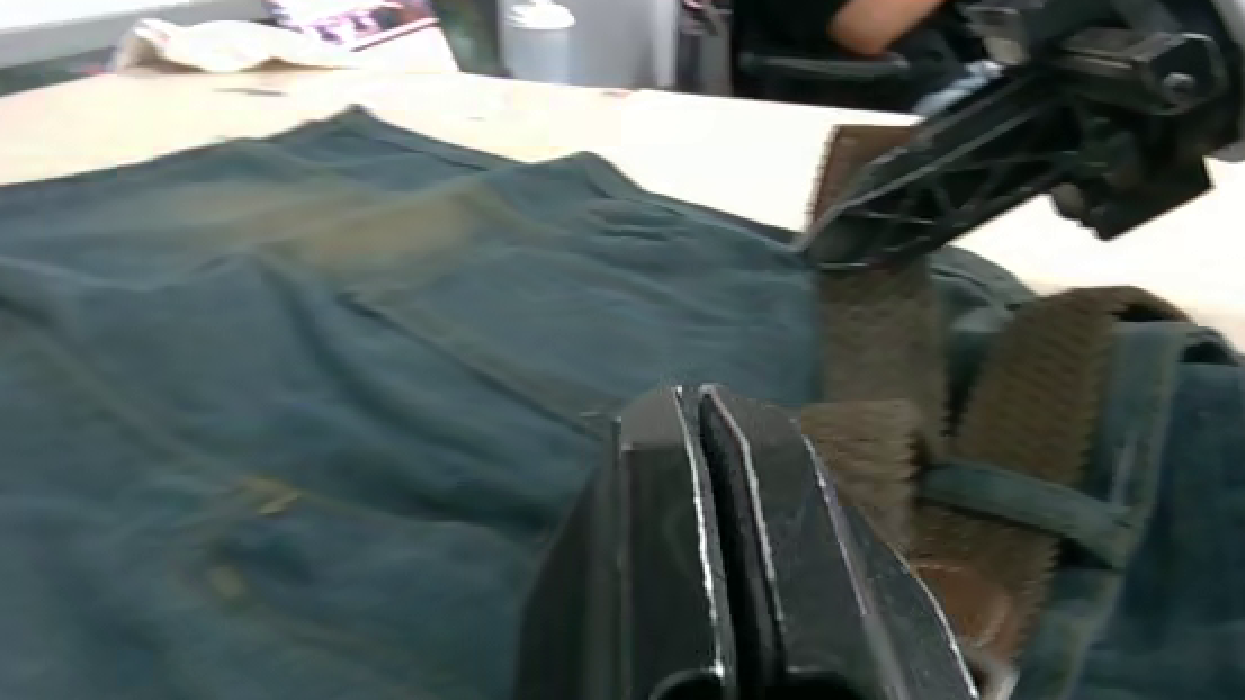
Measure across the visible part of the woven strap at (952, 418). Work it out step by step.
Actual size: about 6.7 cm
Opposite edges: (825, 356), (1082, 481)
Apparent size = sqrt((1082 - 825)^2 + (481 - 356)^2) = 286 px
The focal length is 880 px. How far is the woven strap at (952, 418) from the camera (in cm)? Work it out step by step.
Depth = focal length * actual size / apparent size = 880 * 6.7 / 286 = 20.6 cm
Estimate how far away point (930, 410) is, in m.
0.218
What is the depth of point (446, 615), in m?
0.179
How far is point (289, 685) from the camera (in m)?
0.163
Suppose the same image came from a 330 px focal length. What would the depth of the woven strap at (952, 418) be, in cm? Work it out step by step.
Depth = focal length * actual size / apparent size = 330 * 6.7 / 286 = 7.7 cm
